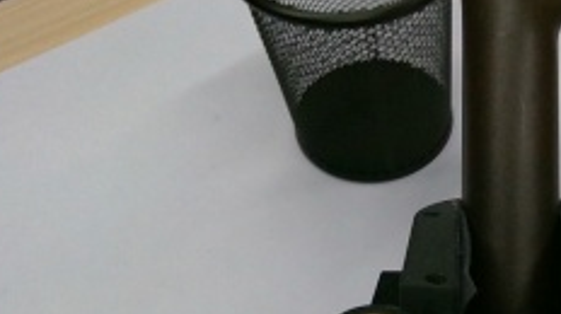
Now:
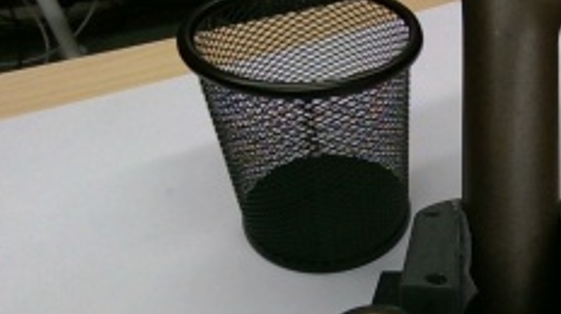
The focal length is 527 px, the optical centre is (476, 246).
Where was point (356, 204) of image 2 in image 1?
[403, 112]
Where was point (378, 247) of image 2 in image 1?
[430, 152]
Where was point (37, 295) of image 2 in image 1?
[126, 231]
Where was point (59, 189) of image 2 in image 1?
[104, 126]
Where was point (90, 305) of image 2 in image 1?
[176, 234]
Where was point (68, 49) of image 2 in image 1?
out of view
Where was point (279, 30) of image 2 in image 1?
out of view
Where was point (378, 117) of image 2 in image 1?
[420, 27]
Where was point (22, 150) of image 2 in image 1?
[53, 89]
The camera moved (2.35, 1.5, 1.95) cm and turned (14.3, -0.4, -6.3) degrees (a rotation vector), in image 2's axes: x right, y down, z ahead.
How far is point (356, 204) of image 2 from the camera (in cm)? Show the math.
Match in image 1: (403, 112)
Lens distortion: small
Without the rotation = (403, 112) rotated by (-14.3, 0.4, 6.3) degrees = (417, 239)
Parallax in x = 417 - 356 = 61 px
Pixels from centre = 417 - 476 = -59 px
Depth = (focal length * move right - pixels from centre * move ahead) / parallax = (527 * 2.35 - (-59) * 1.95) / 61 = (1238.45 - (-115.05)) / 61 = 1353.5 / 61 = 22.2 cm
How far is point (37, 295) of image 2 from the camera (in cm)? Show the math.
Match in image 1: (126, 231)
Lens distortion: small
Without the rotation = (126, 231) rotated by (-14.3, 0.4, 6.3) degrees = (123, 325)
Parallax in x = 123 - 37 = 86 px
Pixels from centre = 123 - 476 = -353 px
Depth = (focal length * move right - pixels from centre * move ahead) / parallax = (527 * 2.35 - (-353) * 1.95) / 86 = (1238.45 - (-688.35)) / 86 = 1926.8 / 86 = 22.4 cm
